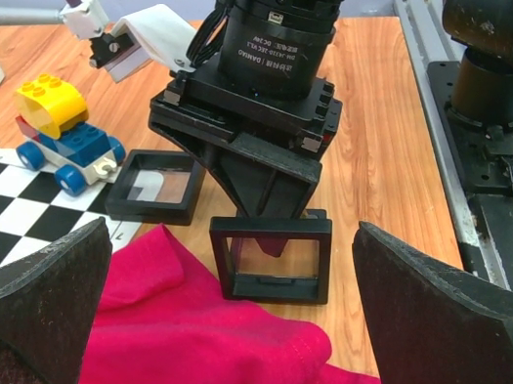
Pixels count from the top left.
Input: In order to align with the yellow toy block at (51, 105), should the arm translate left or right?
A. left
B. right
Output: A.
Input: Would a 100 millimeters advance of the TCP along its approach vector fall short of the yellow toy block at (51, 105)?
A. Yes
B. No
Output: A.
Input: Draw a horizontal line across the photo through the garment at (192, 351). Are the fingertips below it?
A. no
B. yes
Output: A.
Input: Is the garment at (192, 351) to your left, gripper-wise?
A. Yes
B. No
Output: A.
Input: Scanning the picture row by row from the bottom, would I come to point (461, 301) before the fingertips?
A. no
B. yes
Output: B.
